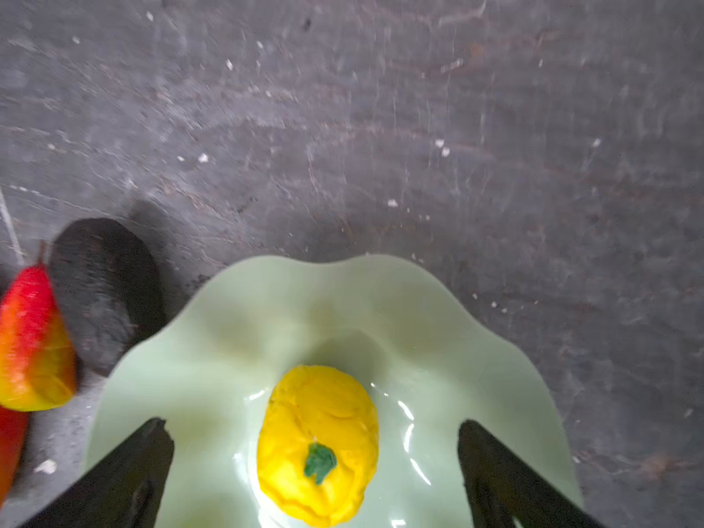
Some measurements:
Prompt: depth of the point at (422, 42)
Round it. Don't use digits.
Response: Twenty-one centimetres

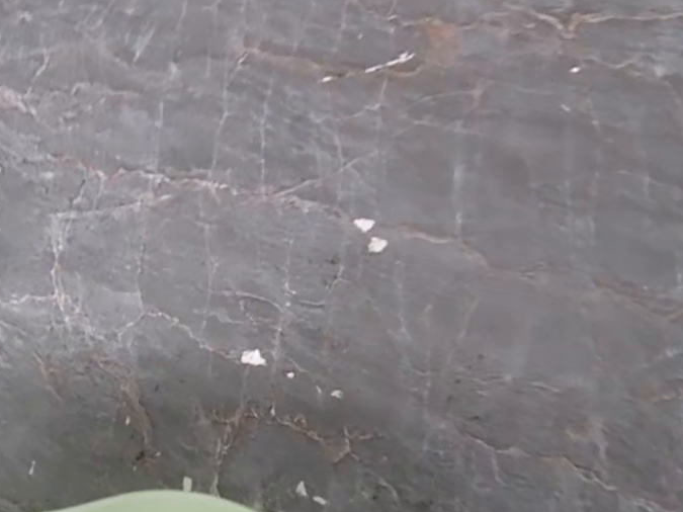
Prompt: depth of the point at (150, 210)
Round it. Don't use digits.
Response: Twenty centimetres

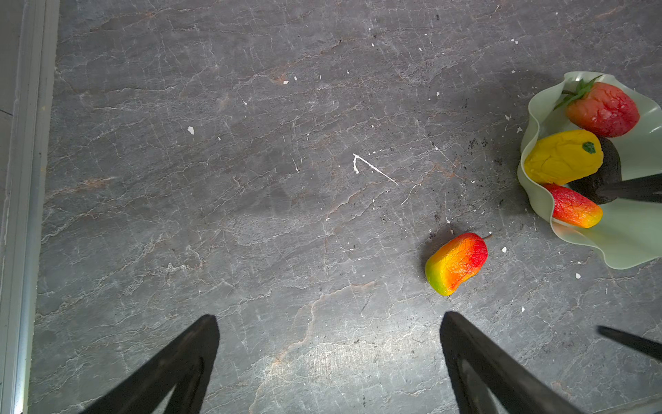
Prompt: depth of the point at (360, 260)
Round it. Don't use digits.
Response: Twenty-eight centimetres

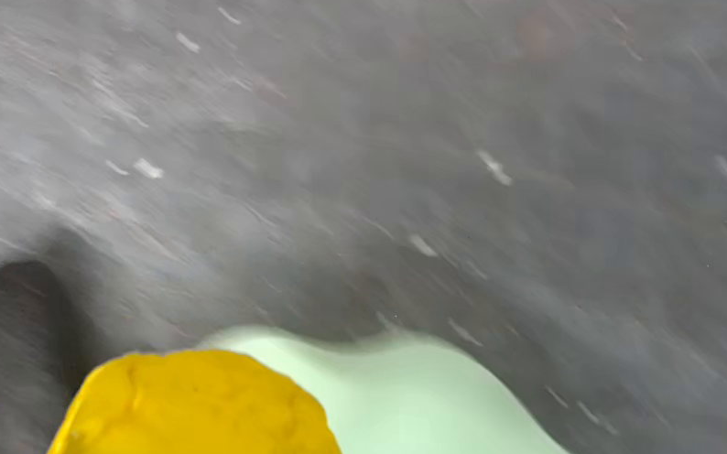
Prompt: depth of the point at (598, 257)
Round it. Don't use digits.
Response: Thirty-three centimetres

